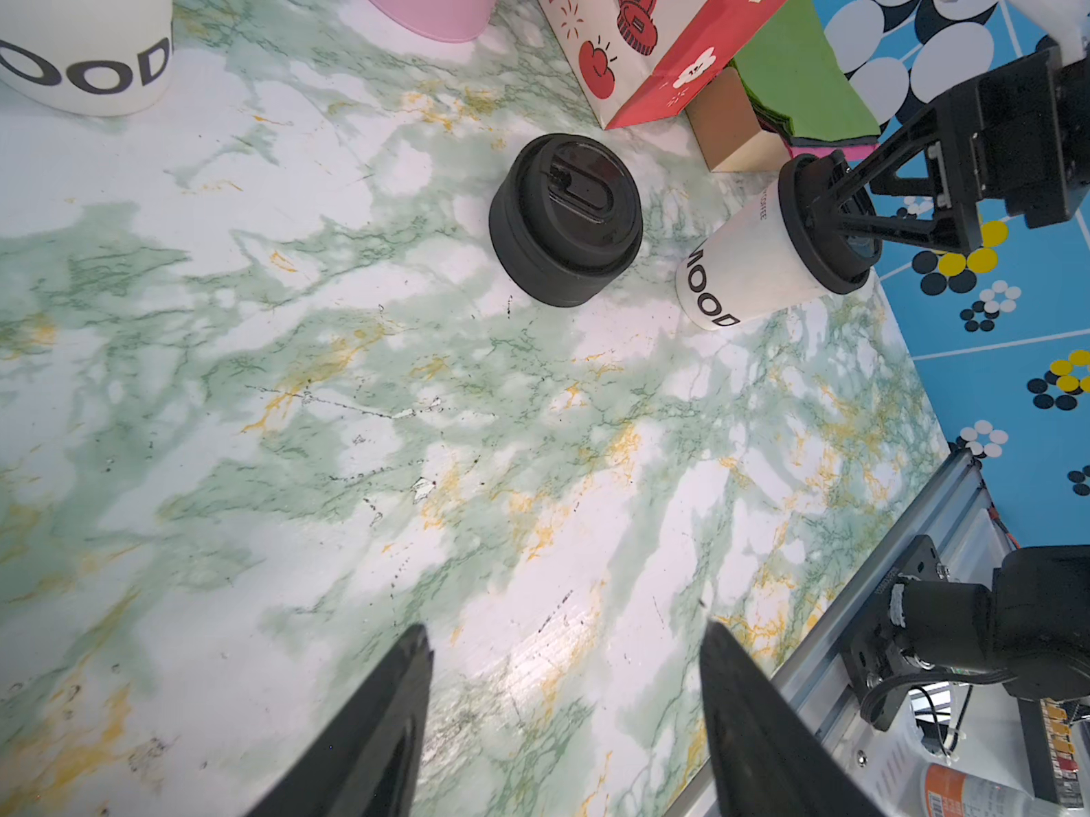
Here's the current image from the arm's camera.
If you counted objects on each side of the photo's vertical midline, which side's count, right or left, would leave out the white paper cup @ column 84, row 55? Answer: Right.
Is it accurate to tell a viewer of this photo that the black lid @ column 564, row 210 sits on the left side of the white paper cup? Answer: No.
A laser rangefinder at the camera fires one pulse that strikes both the black lid and the white paper cup. Does the reflection off the black lid come back later? Answer: Yes.
A rope from the camera is just long enough to reach the white paper cup. Would it reach the black lid too? Answer: No.
